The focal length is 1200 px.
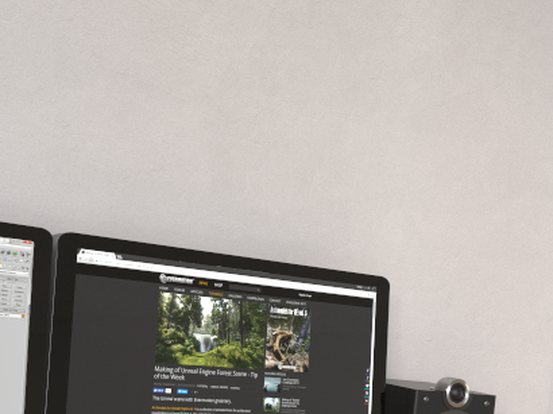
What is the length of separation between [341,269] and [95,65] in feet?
2.30

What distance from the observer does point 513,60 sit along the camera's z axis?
283 cm

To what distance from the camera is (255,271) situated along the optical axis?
212cm

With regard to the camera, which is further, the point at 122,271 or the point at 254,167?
the point at 254,167

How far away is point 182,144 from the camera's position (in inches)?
85.3

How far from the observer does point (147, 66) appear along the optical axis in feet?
6.93

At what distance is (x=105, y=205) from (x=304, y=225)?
1.54ft

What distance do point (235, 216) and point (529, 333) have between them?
100 cm

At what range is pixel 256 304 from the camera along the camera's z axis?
6.93 feet

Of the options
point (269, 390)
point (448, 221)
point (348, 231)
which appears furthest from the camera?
point (448, 221)

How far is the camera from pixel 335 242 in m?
2.44

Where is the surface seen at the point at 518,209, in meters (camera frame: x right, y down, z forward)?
(0.58, 0.01, 2.86)

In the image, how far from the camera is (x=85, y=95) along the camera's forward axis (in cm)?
203

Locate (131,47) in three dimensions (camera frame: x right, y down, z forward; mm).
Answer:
(-247, -271, 2087)

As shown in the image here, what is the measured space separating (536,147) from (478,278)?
380 millimetres

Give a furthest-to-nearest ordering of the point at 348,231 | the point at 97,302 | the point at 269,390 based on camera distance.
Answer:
the point at 348,231 > the point at 269,390 > the point at 97,302

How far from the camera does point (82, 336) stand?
6.21 feet

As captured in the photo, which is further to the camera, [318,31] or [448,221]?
[448,221]

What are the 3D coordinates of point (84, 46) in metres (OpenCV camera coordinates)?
(-0.32, -0.26, 2.02)

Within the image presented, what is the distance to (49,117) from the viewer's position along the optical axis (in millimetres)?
1981

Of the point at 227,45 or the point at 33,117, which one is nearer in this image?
the point at 33,117

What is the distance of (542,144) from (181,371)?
4.28 feet

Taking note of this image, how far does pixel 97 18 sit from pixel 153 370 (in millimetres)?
594
